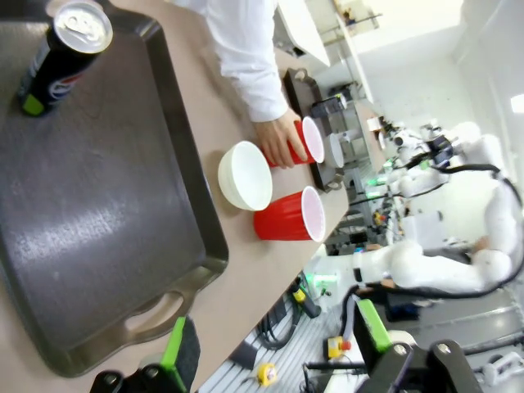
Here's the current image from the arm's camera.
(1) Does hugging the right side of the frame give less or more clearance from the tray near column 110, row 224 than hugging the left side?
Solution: More
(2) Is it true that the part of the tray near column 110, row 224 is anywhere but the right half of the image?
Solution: Yes
